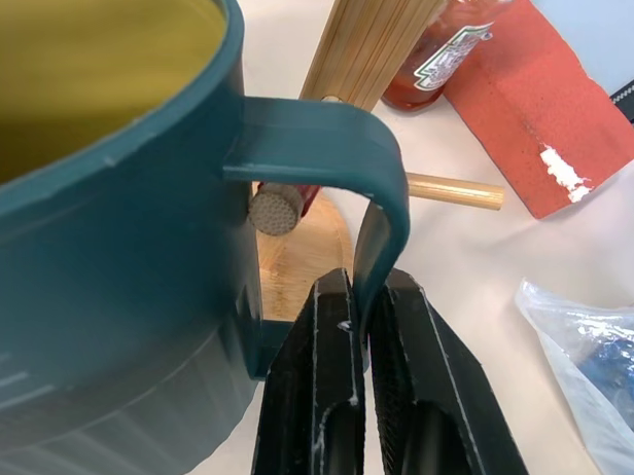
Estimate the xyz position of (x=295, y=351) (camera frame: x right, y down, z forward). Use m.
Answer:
(-0.004, 0.019, 0.068)

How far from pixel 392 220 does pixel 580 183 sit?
287 mm

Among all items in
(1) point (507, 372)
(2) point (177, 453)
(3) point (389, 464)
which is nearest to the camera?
(3) point (389, 464)

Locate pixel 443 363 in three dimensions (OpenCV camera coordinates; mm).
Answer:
(20, 20, 64)

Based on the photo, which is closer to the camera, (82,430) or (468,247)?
(82,430)

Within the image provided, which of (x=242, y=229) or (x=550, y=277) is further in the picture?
(x=550, y=277)

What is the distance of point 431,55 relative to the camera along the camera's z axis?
0.268 meters

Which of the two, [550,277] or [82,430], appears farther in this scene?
[550,277]

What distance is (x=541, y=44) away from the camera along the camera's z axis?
0.325 m

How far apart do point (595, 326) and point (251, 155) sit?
27.3cm

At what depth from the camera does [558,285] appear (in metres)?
0.312

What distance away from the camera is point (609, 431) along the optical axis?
0.833 feet

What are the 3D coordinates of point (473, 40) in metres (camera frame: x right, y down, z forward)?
(0.099, -0.125, 0.255)

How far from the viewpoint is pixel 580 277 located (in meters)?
0.319

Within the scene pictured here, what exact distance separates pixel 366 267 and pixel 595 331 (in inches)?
9.77

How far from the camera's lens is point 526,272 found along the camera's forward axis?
0.311m

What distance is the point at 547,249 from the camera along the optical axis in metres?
0.322

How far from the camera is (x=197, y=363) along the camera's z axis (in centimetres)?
8.1

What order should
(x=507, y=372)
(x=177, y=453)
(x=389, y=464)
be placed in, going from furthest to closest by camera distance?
(x=507, y=372) > (x=177, y=453) > (x=389, y=464)

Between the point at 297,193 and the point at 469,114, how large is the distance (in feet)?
0.995

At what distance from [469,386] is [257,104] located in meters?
0.056

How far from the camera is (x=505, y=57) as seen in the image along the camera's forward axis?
309 millimetres

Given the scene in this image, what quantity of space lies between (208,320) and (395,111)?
290 millimetres
